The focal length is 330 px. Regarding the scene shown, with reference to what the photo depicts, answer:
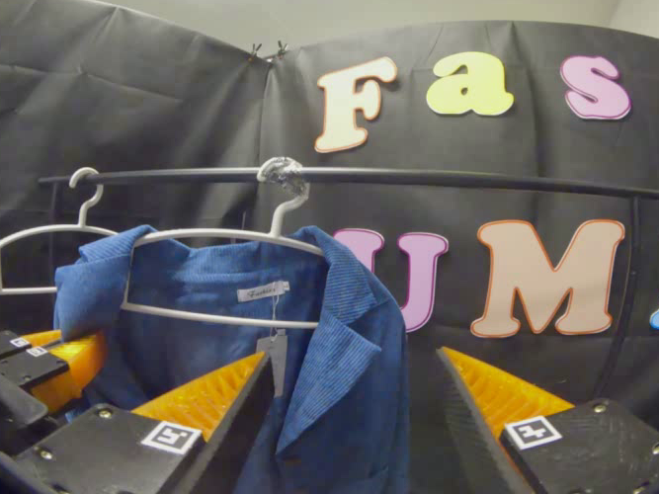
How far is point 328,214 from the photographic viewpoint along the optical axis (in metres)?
0.87

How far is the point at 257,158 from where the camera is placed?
1.03 metres

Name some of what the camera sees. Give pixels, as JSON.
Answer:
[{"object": "empty hanger", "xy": [14, 249]}, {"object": "jacket", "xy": [319, 356]}]

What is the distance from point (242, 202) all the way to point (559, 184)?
88.6 cm

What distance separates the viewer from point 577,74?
0.51 meters

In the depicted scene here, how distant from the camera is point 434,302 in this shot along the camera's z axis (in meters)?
0.70

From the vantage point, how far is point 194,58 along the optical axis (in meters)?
0.81

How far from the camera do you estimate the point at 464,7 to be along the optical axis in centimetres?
70.5

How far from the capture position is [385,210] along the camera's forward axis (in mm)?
775

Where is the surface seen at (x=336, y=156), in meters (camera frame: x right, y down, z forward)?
(0.018, -0.294, 0.874)

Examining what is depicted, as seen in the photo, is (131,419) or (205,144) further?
(205,144)

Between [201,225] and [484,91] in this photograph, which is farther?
[201,225]

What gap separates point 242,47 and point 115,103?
0.76 meters

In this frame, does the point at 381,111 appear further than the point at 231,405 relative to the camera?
Yes

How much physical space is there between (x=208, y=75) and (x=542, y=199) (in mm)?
1086

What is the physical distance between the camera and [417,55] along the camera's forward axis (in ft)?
2.50

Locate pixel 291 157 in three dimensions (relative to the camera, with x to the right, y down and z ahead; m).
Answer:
(-0.122, -0.320, 0.961)

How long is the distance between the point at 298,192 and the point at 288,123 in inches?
30.69
